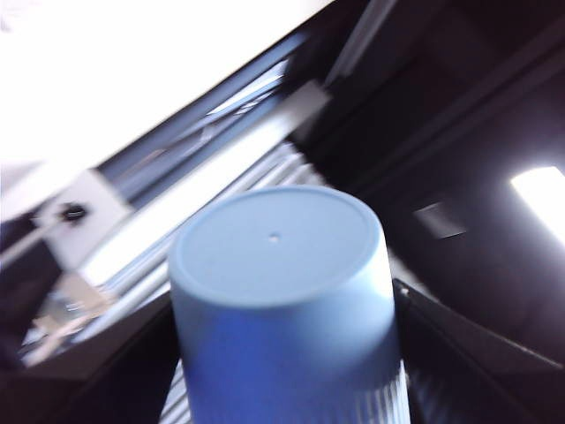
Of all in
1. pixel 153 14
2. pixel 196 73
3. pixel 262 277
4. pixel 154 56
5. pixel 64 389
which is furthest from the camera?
pixel 196 73

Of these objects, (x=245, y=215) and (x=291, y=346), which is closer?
(x=291, y=346)

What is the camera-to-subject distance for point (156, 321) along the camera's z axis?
104 millimetres

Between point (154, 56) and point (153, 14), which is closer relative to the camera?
point (153, 14)

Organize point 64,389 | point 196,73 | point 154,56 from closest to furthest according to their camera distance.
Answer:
point 64,389
point 154,56
point 196,73

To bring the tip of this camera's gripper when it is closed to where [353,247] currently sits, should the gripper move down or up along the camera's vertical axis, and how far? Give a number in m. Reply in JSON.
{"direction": "up", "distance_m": 0.018}

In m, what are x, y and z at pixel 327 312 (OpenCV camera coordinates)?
(0.009, 0.022, 0.088)

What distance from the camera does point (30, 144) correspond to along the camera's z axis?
1.049 m

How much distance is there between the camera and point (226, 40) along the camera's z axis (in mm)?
1379

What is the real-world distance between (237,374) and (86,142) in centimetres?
130.6

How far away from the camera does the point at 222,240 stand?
103mm

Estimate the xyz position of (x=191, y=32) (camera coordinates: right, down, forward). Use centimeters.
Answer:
(-29.2, -54.0, 120.4)

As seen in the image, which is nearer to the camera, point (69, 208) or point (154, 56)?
point (69, 208)

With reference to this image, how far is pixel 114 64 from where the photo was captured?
1067 mm

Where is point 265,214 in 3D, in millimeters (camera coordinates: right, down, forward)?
(-7, 0, 111)

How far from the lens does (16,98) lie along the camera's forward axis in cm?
90.5

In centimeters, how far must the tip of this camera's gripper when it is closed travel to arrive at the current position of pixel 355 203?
4.1

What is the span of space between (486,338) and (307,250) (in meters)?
0.045

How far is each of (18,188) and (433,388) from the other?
52.33 inches

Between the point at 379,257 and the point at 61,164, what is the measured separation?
4.365 ft

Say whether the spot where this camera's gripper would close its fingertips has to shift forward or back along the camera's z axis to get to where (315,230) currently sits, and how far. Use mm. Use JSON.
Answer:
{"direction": "back", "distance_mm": 29}

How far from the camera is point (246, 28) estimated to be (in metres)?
1.425

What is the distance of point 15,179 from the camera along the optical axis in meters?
1.110

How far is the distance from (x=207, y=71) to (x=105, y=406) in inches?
58.52

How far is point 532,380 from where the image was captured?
6.8 centimetres

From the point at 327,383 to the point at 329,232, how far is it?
0.035 metres

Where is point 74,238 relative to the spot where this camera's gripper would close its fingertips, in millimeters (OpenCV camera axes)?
(-541, 39, 885)
